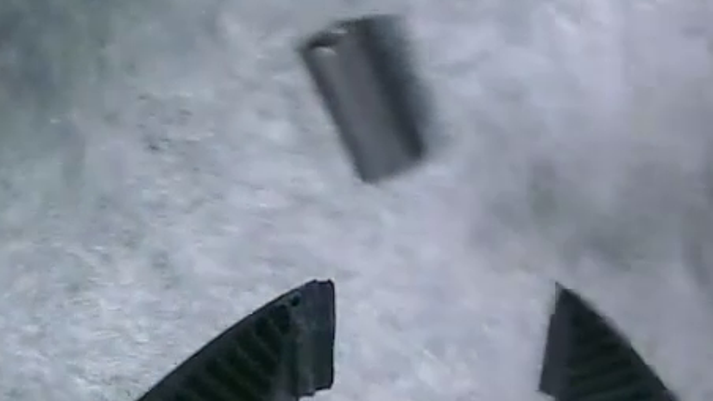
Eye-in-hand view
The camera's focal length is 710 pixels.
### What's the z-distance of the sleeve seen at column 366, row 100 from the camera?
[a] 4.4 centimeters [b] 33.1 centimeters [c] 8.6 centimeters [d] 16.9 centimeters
[d] 16.9 centimeters

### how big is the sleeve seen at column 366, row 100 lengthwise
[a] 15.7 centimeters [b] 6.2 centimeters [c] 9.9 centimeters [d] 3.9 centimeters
[d] 3.9 centimeters

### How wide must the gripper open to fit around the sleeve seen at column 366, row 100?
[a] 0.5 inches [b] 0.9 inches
[b] 0.9 inches

